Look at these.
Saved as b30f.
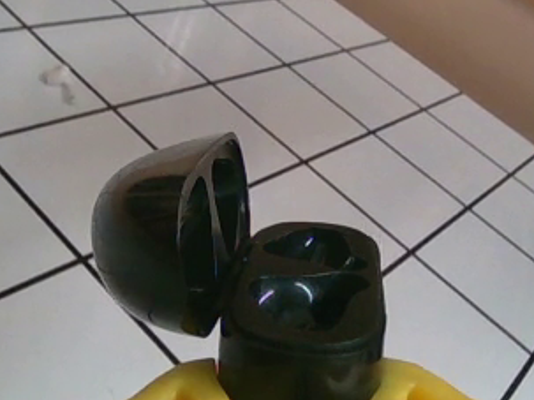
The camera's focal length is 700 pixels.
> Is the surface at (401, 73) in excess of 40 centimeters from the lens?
yep
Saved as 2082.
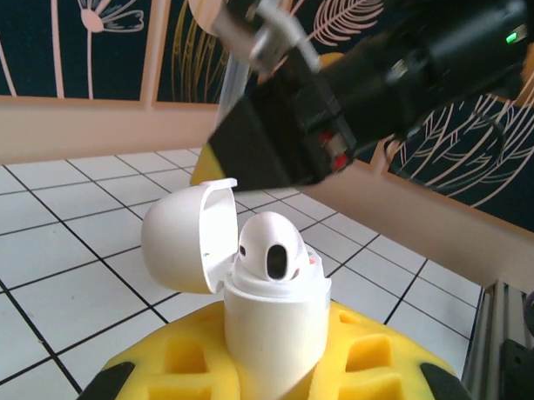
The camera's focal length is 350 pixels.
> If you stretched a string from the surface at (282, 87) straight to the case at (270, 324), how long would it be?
15.7 centimeters
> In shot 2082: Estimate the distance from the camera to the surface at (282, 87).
19.1 centimeters
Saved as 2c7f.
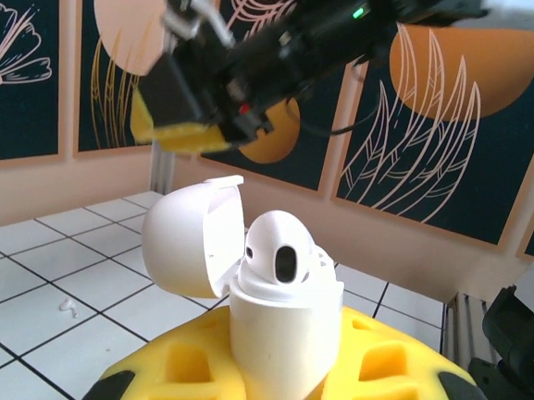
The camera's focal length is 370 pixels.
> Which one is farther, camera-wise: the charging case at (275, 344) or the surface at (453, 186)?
the surface at (453, 186)
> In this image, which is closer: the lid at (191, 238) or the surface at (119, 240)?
the lid at (191, 238)
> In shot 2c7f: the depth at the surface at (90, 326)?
43.6 centimeters
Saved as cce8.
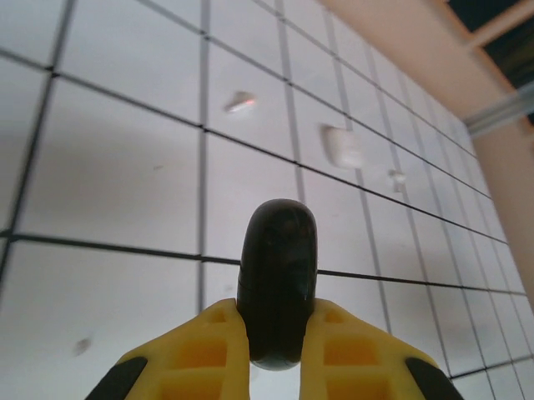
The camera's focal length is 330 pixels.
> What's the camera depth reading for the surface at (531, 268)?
66.8 centimeters
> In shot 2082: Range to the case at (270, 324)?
5.8 centimeters
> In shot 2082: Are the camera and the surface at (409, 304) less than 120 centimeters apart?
yep
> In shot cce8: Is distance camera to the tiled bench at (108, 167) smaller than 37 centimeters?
yep
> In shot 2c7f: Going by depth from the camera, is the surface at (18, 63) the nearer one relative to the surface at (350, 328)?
nope
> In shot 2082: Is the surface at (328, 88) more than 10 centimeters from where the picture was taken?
yep
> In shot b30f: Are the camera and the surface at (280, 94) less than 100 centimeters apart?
yep
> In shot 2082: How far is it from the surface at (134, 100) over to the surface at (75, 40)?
16.0 centimeters
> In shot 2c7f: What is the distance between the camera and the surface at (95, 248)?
60.8 centimeters
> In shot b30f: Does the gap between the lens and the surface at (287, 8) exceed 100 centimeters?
nope
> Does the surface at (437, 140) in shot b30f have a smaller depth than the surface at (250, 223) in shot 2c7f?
yep
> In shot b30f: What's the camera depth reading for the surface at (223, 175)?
10.1 centimeters
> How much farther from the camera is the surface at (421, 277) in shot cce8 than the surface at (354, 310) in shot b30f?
30.1 centimeters
